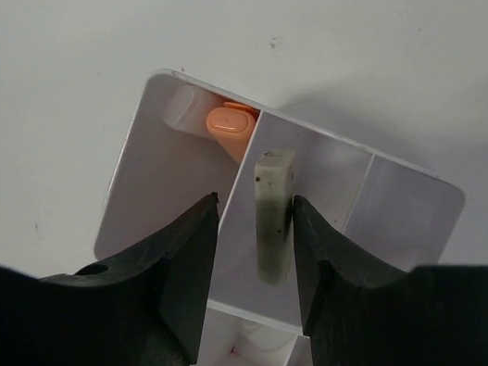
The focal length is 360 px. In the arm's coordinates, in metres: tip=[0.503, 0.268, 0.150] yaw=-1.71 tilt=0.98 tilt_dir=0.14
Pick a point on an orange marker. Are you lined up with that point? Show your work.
Orange marker: pixel (227, 122)
Going straight down, the gripper lands at: (326, 192)
Gap right in the picture ≈ -0.016 m
Gap up in the picture ≈ 0.036 m
Picture right, in the arm's axes = (cos(yaw), sin(yaw)) = (cos(-1.71), sin(-1.71)) = (-0.139, -0.990)
Picture up, in the arm's axes = (-sin(yaw), cos(yaw)) = (0.990, -0.139)
Move = gap right · picture right + gap up · picture up = -0.016 · (-0.139, -0.990) + 0.036 · (0.990, -0.139) = (0.038, 0.011) m
Target = tip + move = (0.503, 0.268) + (0.038, 0.011) = (0.541, 0.279) m
Length of the move = √(0.038² + 0.011²) = 0.040 m
Lined up (within 0.02 m)? 0.040 ≥ 0.02, so no
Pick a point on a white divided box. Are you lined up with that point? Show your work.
White divided box: pixel (408, 173)
Going straight down, the gripper lands at: (326, 192)
Gap right in the picture ≈ 0.059 m
Gap up in the picture ≈ 0.013 m
Picture right, in the arm's axes = (cos(yaw), sin(yaw)) = (cos(-1.71), sin(-1.71)) = (-0.139, -0.990)
Picture up, in the arm's axes = (-sin(yaw), cos(yaw)) = (0.990, -0.139)
Move = gap right · picture right + gap up · picture up = 0.059 · (-0.139, -0.990) + 0.013 · (0.990, -0.139) = (0.005, -0.060) m
Target = tip + move = (0.503, 0.268) + (0.005, -0.060) = (0.508, 0.208) m
Length of the move = √(0.005² + (-0.060)²) = 0.060 m
Lined up (within 0.02 m)? 0.060 ≥ 0.02, so no
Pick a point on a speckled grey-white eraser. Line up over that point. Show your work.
Speckled grey-white eraser: pixel (274, 217)
Going straight down, the gripper lands at: (326, 192)
Gap right in the picture ≈ 0.015 m, ignoring height (the point only appears left of the landing spot because of the viewpoint)
Gap up in the picture ≈ -0.003 m
Picture right, in the arm's axes = (cos(yaw), sin(yaw)) = (cos(-1.71), sin(-1.71)) = (-0.139, -0.990)
Picture up, in the arm's axes = (-sin(yaw), cos(yaw)) = (0.990, -0.139)
Move = gap right · picture right + gap up · picture up = 0.015 · (-0.139, -0.990) + (-0.003) · (0.990, -0.139) = (-0.005, -0.014) m
Target = tip + move = (0.503, 0.268) + (-0.005, -0.014) = (0.498, 0.254) m
Length of the move = √((-0.005)² + (-0.014)²) = 0.015 m
Lined up to begin with (within 0.02 m)? 0.015 < 0.02, so yes
